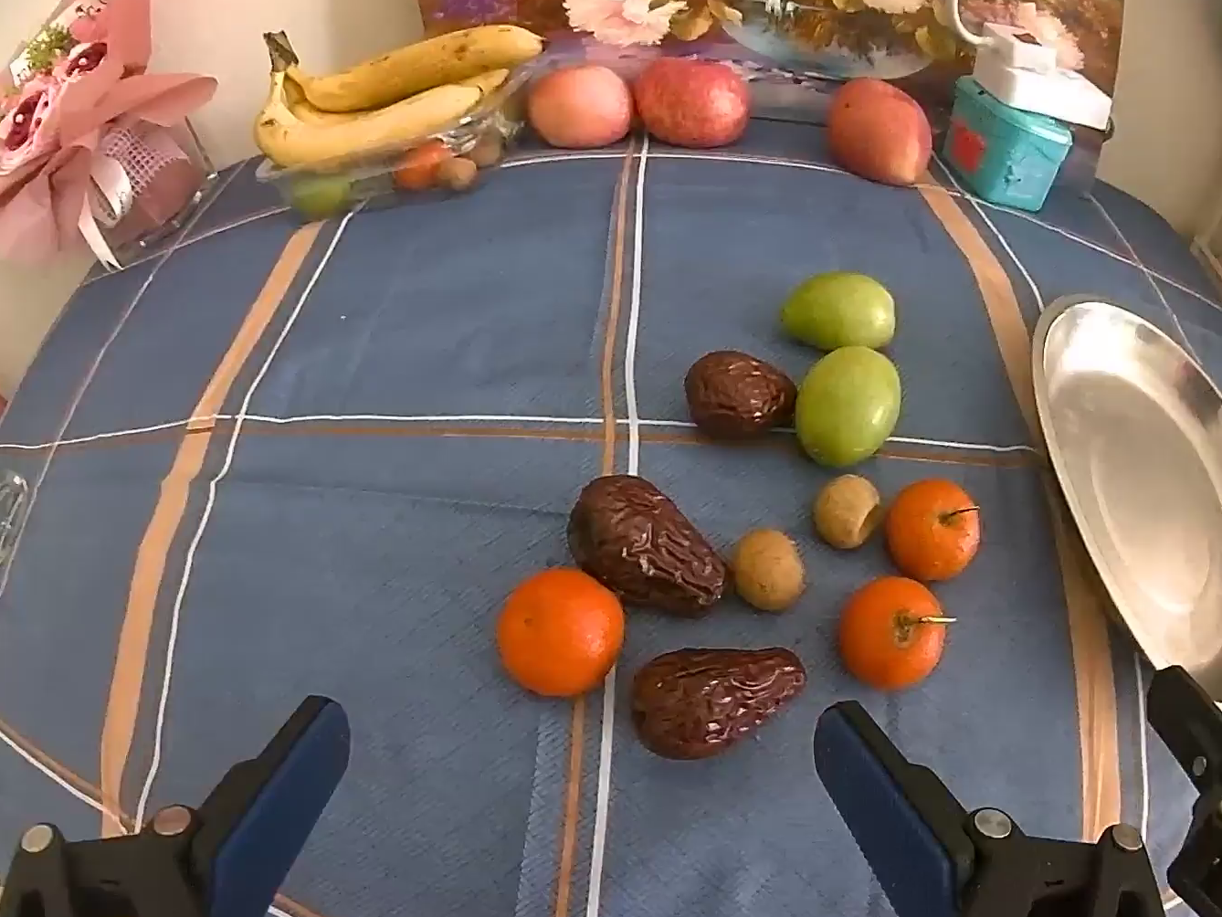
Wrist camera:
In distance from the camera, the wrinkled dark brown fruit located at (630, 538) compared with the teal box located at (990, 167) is closer.
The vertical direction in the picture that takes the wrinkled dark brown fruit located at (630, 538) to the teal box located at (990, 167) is up.
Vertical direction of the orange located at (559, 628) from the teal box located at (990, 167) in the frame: down
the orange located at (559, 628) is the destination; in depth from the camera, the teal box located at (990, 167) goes closer
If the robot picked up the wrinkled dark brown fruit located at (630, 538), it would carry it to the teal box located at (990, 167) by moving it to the right in the frame.
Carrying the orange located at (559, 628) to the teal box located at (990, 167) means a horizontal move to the right in the frame.
